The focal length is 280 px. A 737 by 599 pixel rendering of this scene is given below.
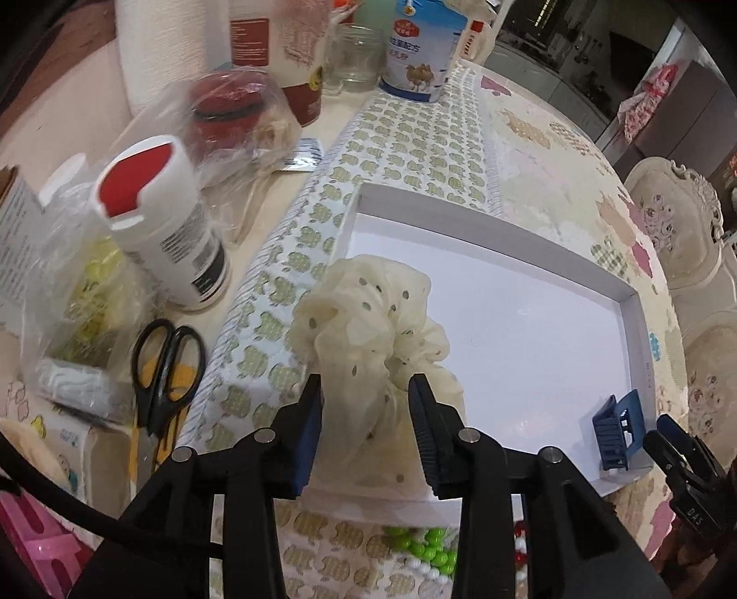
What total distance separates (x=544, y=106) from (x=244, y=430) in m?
0.94

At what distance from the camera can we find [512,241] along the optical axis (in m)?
0.22

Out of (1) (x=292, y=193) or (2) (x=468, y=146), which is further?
(2) (x=468, y=146)

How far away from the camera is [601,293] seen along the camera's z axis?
24.3 centimetres

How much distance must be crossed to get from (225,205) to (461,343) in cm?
20.4

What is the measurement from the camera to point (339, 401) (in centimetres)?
10.9

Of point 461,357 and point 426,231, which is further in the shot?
point 426,231

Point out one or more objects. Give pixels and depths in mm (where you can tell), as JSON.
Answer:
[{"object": "red cap", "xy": [135, 178]}, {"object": "white tray", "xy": [506, 240], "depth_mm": 217}, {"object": "cream scrunchie", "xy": [373, 336], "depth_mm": 114}]

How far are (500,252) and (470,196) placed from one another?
0.07 meters

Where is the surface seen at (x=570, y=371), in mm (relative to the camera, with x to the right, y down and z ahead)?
(175, 53, 196)

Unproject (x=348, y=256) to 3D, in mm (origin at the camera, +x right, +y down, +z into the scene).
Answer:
(-14, -38, 201)

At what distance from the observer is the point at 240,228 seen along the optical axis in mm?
194

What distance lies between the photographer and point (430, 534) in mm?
129

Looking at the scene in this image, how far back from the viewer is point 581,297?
233 mm

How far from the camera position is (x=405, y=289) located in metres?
0.15

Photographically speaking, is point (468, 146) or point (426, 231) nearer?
point (426, 231)

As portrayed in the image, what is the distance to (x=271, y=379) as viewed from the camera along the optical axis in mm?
158

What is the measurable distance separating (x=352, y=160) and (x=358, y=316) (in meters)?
0.20
